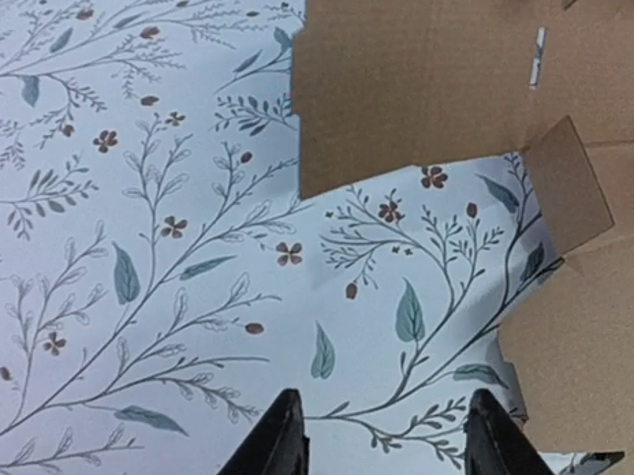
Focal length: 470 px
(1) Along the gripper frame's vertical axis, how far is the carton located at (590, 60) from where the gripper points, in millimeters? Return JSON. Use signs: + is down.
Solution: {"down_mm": -47}
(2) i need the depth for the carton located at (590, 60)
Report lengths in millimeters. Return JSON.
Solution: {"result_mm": 221}
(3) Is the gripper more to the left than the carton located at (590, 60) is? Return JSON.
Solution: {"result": true}
